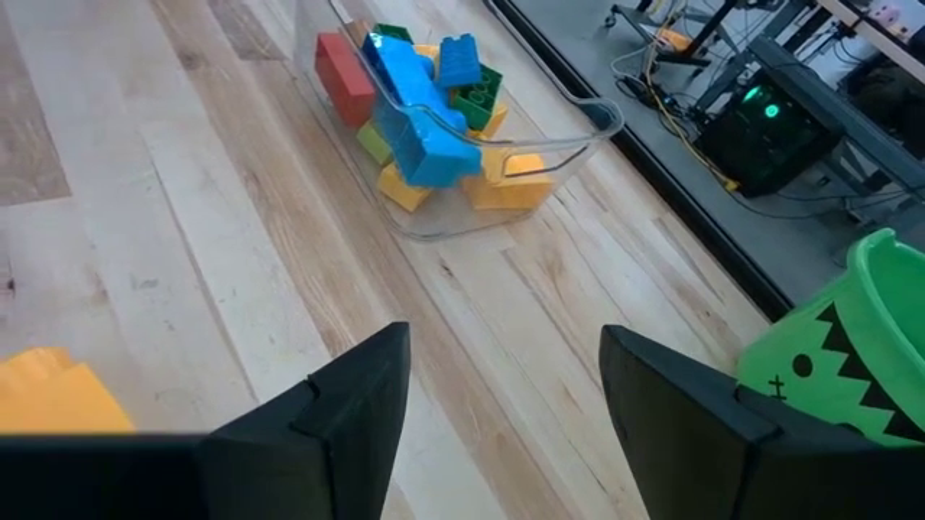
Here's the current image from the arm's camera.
With respect to the fingers, the yellow brick at pixel (409, 195) is located on the left.
Measured along the approach axis, the fingertips are short of the yellow brick at pixel (409, 195) by 24 cm.
